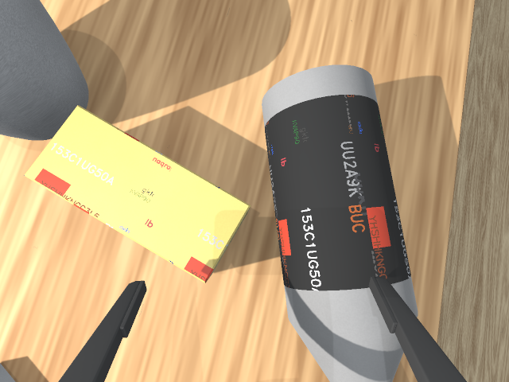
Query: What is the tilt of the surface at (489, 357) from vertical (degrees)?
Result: 0
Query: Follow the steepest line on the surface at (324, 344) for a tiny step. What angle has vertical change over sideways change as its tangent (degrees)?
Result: 52
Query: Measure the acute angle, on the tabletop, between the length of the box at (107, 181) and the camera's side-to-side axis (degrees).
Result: 30
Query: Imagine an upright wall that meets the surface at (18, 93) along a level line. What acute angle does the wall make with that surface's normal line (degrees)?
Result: 84
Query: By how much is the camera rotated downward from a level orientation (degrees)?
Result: 79
